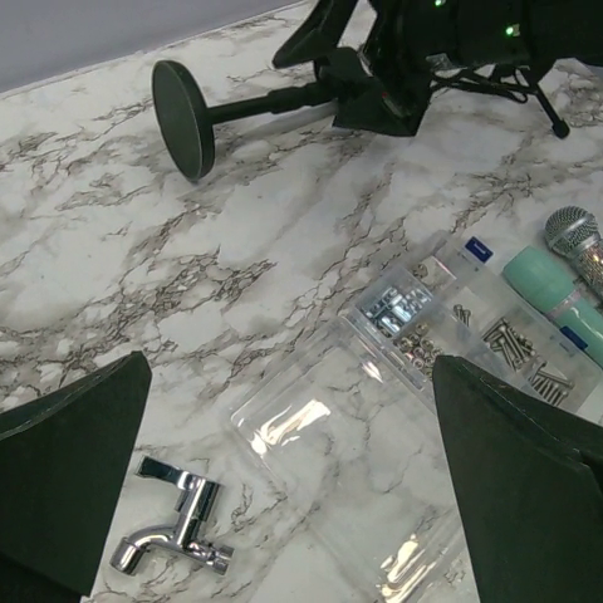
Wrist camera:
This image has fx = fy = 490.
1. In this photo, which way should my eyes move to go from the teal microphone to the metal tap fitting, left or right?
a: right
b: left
b
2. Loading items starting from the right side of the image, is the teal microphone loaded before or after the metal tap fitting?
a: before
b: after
a
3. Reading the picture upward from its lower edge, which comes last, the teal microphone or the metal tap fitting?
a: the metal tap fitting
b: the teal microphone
b
